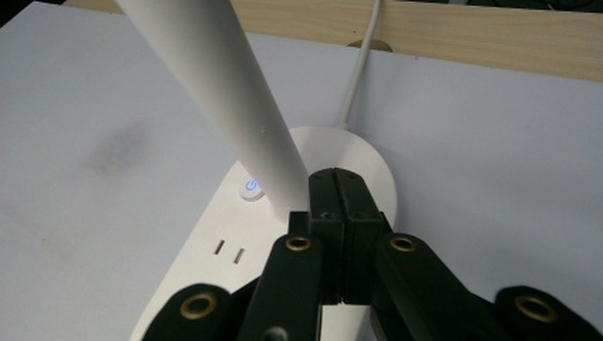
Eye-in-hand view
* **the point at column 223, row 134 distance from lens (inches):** 3.8
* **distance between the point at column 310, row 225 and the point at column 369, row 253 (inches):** 0.6
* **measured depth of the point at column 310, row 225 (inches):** 3.0
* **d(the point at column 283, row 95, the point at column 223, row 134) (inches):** 6.0
